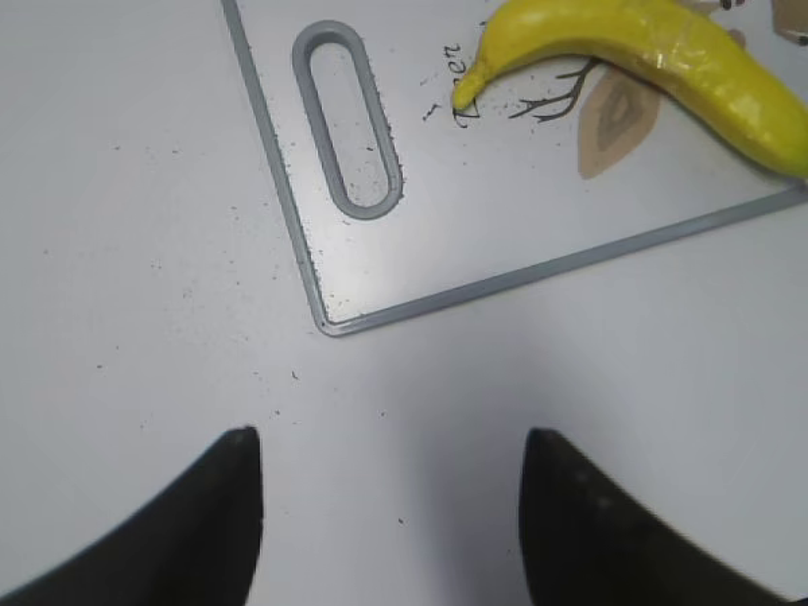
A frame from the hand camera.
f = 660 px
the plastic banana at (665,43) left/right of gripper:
right
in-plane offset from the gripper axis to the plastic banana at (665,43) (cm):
13.2 to the right / 7.7 up
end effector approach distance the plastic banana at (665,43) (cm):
24.0
